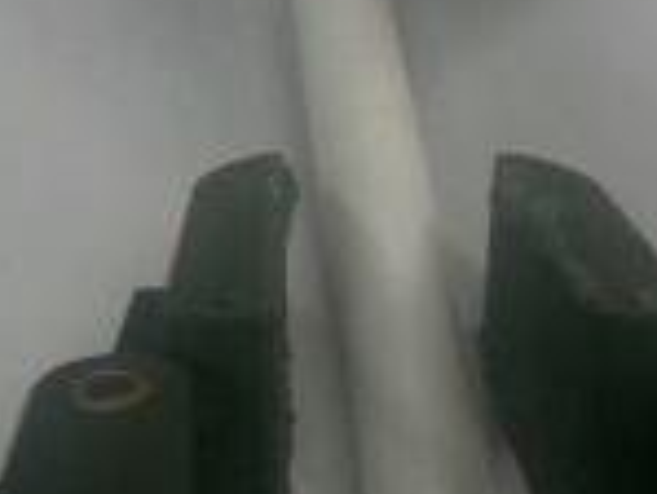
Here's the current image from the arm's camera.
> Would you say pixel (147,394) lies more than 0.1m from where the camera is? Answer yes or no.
No
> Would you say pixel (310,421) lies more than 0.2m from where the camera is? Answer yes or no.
No
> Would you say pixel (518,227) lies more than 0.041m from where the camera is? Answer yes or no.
Yes
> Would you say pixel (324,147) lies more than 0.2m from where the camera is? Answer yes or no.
No
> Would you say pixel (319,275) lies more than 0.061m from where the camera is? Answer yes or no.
Yes
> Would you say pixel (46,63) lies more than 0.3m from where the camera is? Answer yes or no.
No
